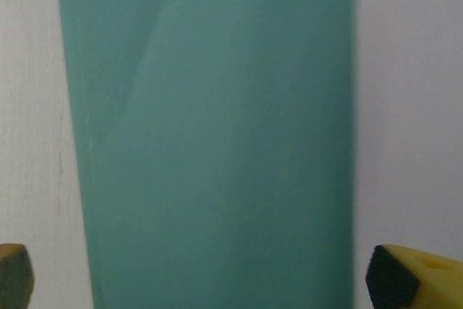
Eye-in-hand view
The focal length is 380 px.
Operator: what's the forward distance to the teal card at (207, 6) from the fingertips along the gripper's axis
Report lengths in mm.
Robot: 79
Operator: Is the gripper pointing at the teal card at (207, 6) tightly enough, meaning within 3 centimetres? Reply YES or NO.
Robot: NO
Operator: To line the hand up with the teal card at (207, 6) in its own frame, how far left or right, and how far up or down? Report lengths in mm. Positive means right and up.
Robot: [3, 51]
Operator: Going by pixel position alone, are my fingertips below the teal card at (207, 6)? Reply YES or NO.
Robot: YES
